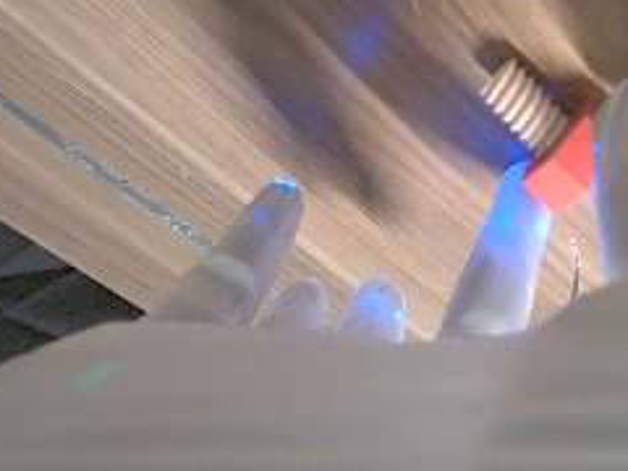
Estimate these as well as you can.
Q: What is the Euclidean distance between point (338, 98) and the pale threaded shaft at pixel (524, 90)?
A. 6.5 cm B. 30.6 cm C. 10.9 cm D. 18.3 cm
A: A
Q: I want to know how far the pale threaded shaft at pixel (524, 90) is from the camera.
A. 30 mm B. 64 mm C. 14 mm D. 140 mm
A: D
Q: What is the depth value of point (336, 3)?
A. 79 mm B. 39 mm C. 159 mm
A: C
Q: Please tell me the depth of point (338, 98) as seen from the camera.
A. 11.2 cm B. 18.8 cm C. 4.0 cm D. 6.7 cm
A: B
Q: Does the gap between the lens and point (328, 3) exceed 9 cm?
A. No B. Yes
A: B
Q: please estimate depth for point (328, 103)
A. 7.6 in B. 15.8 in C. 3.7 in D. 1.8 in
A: A
